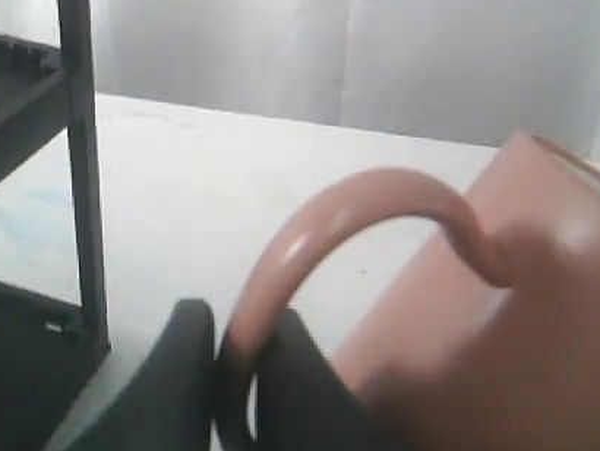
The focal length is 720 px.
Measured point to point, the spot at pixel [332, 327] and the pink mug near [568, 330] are 357mm apart.
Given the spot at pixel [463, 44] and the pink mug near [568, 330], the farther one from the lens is the spot at pixel [463, 44].
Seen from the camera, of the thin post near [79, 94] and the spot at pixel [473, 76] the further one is the spot at pixel [473, 76].
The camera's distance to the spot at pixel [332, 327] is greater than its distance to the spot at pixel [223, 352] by 359mm.
